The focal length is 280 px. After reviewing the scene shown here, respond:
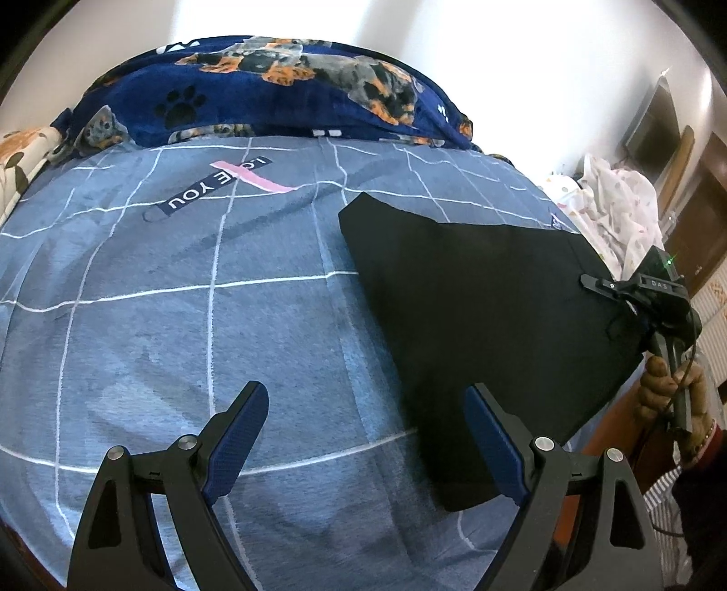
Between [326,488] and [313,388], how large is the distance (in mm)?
60

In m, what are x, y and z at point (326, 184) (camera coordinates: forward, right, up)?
(0.278, -0.041, 0.132)

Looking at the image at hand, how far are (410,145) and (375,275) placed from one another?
14.30 inches

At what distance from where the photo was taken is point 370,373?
172mm

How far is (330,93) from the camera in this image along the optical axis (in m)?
0.326

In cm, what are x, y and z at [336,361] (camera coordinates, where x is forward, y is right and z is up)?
(17.2, -1.8, -3.4)

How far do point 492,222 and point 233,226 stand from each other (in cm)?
32.7

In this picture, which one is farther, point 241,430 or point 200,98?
point 200,98

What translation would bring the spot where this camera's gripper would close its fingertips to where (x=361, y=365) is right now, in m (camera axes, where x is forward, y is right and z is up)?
(0.044, -0.001, -0.002)

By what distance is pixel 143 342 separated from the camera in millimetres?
137

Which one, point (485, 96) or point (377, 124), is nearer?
point (377, 124)

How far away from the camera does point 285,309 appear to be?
0.184 metres

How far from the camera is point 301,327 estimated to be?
0.591 ft

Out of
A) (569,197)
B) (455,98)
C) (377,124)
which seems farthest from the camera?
(569,197)

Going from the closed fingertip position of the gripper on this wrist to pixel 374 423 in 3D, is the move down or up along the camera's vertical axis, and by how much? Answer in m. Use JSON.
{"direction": "down", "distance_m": 0.033}

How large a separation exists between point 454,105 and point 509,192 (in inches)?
11.69

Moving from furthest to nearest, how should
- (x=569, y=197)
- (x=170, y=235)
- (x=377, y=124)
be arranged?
(x=569, y=197)
(x=377, y=124)
(x=170, y=235)

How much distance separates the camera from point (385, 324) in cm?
19.1

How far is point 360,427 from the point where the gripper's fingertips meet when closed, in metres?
0.039

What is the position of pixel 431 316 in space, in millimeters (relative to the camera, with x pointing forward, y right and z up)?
(183, 45, -6)

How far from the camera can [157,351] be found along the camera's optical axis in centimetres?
13.8

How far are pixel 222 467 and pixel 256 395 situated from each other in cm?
3.8

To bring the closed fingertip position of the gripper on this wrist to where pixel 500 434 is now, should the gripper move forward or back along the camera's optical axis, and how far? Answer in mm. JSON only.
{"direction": "back", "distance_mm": 56}

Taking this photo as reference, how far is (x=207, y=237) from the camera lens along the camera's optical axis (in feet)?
0.658

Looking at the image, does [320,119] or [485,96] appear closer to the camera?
[320,119]

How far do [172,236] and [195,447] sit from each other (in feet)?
0.649

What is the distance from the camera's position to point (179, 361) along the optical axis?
0.140 m
